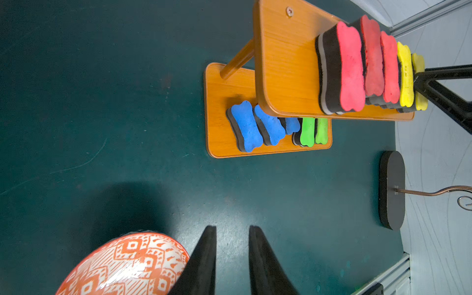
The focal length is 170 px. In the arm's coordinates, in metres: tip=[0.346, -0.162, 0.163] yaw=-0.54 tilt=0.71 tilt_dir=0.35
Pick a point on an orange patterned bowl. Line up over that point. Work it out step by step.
Orange patterned bowl: pixel (138, 264)
Spot straight below the gripper: (182, 188)
Error right in the image ≈ -0.051 m
Error up in the image ≈ -0.077 m
Image right, in the arm's axes = (cos(yaw), sin(yaw)) = (cos(-0.54), sin(-0.54)) = (0.858, -0.514)
Image up, in the arm's axes = (-sin(yaw), cos(yaw)) = (0.514, 0.858)
Move = error right × image right + error up × image up = -0.051 × (0.858, -0.514) + (-0.077) × (0.514, 0.858) = (-0.083, -0.040) m
New position = tip + move = (0.346, -0.162) + (-0.083, -0.040) = (0.263, -0.202) m
Length of the move = √((-0.083)² + (-0.040)²) = 0.092 m
Lined up before the move (within 0.02 m)? 0.092 ≥ 0.02, so no
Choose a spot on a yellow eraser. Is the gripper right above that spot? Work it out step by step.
Yellow eraser: pixel (407, 95)
Spot straight below the gripper: (182, 188)
Error right in the image ≈ 0.210 m
Error up in the image ≈ 0.104 m
Image right, in the arm's axes = (cos(yaw), sin(yaw)) = (cos(-0.54), sin(-0.54)) = (0.858, -0.514)
Image up, in the arm's axes = (-sin(yaw), cos(yaw)) = (0.514, 0.858)
Move = error right × image right + error up × image up = 0.210 × (0.858, -0.514) + 0.104 × (0.514, 0.858) = (0.234, -0.019) m
New position = tip + move = (0.346, -0.162) + (0.234, -0.019) = (0.580, -0.181) m
Length of the move = √(0.234² + (-0.019)²) = 0.235 m
Lined up (within 0.02 m)? 0.235 ≥ 0.02, so no
